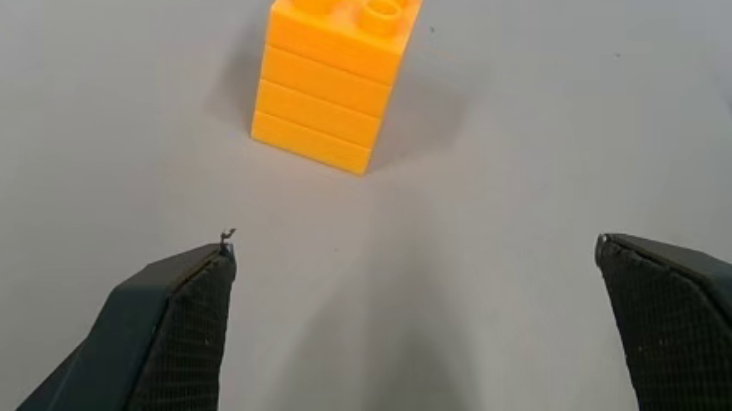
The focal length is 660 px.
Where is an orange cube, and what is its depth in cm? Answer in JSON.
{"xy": [340, 58], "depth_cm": 15.3}
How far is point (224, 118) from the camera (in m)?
0.18
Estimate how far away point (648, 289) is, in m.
0.09
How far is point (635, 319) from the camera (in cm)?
9.0
